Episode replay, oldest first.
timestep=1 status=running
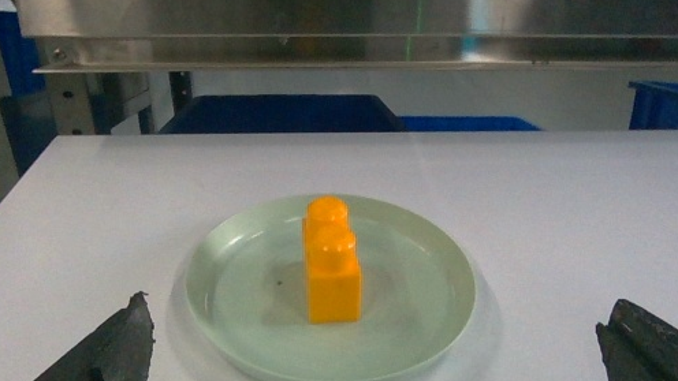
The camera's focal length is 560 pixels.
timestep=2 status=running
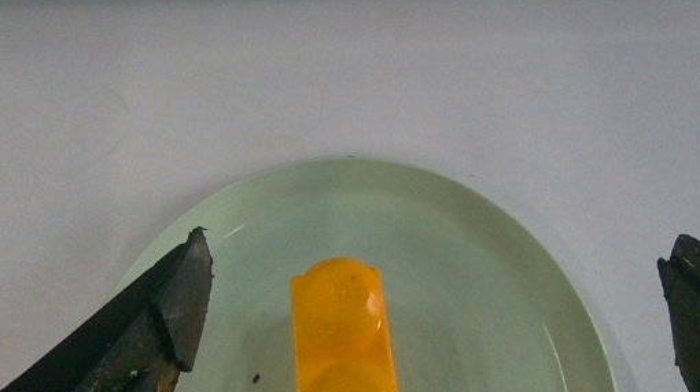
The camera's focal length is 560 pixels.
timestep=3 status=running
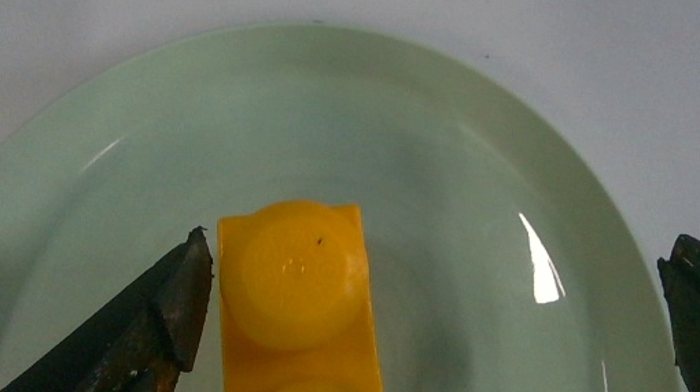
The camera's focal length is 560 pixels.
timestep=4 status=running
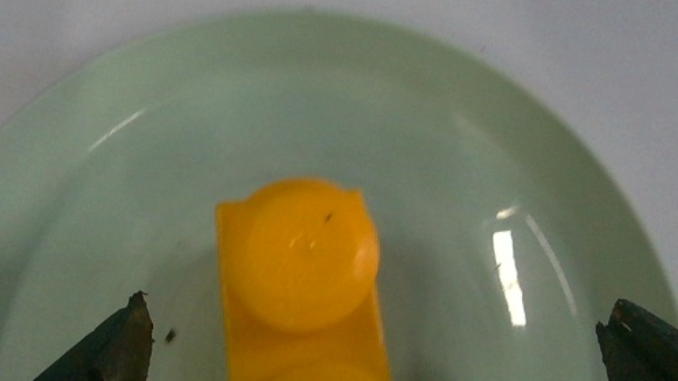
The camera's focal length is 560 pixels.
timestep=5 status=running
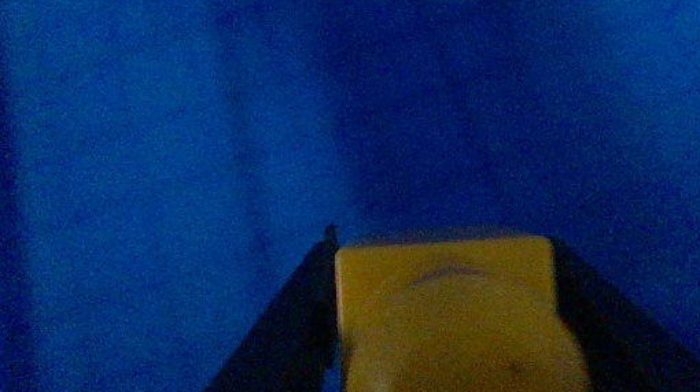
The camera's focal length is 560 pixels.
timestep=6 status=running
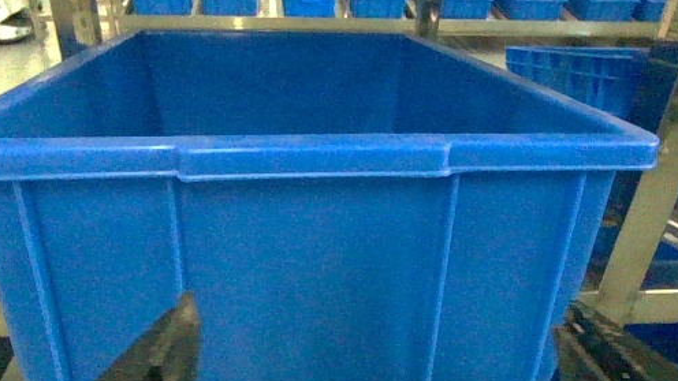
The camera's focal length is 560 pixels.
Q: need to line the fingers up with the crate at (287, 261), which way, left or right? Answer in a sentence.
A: I'd say left.
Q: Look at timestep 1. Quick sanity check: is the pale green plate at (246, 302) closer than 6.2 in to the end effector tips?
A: no
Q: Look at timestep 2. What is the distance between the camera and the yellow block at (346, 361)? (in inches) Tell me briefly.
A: 6 in from the camera.
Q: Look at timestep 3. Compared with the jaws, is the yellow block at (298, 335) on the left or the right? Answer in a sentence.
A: I'm going with left.
